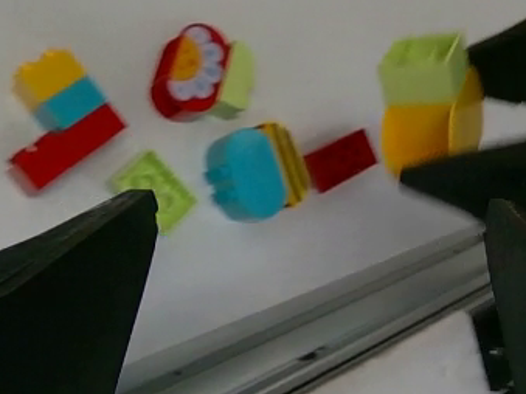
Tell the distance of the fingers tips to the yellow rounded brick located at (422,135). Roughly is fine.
5 inches.
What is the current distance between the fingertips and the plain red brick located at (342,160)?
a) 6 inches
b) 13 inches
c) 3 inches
b) 13 inches
